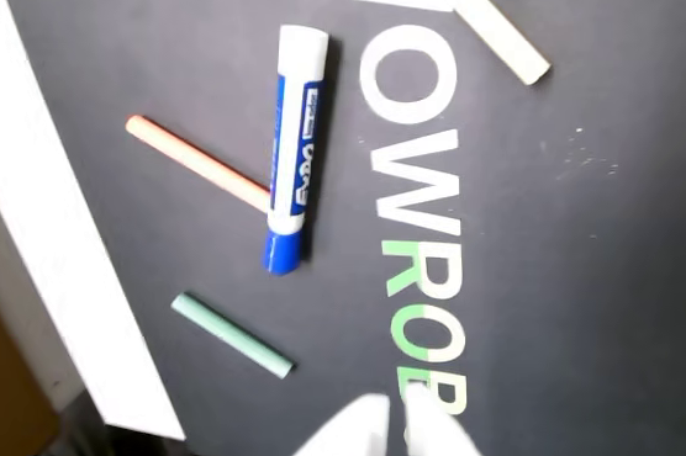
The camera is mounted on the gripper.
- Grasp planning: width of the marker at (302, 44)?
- Best guess: 1.7 cm.
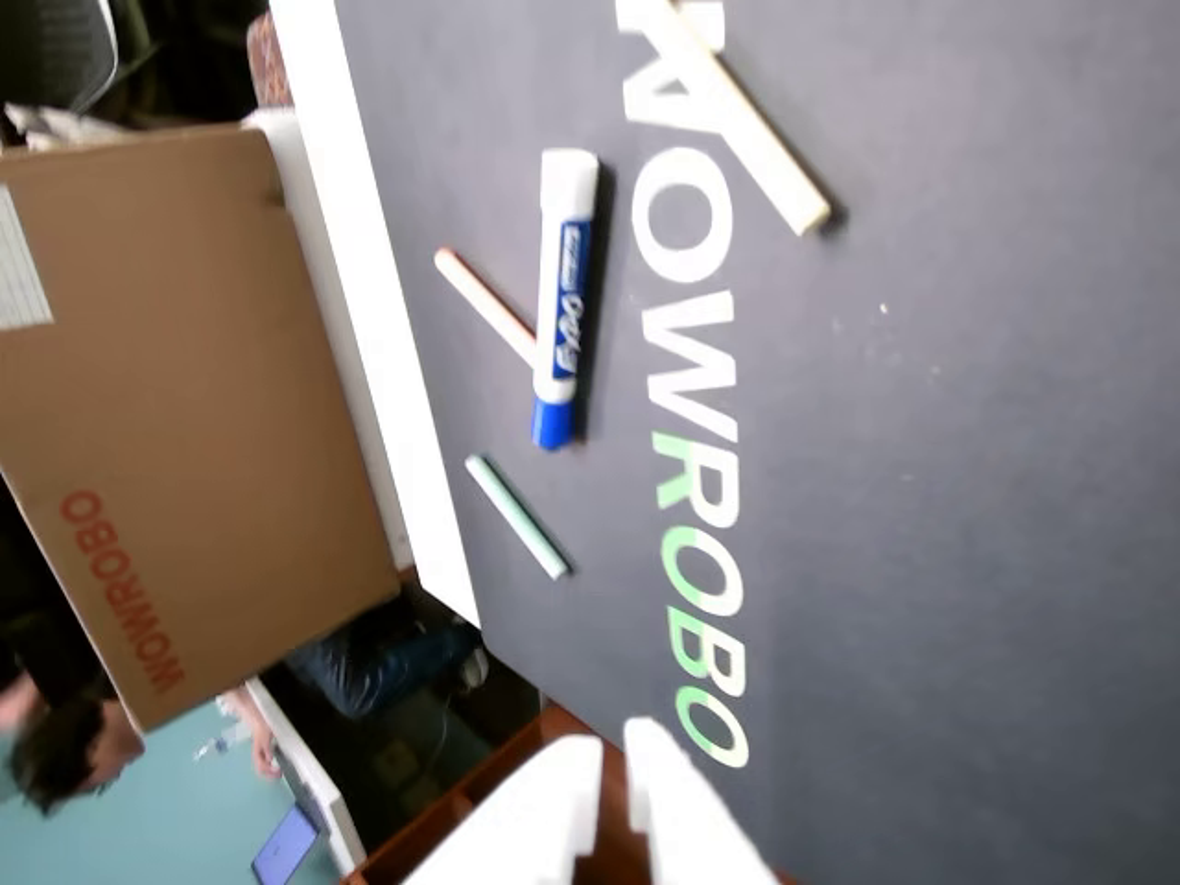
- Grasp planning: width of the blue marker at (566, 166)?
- Best guess: 1.7 cm.
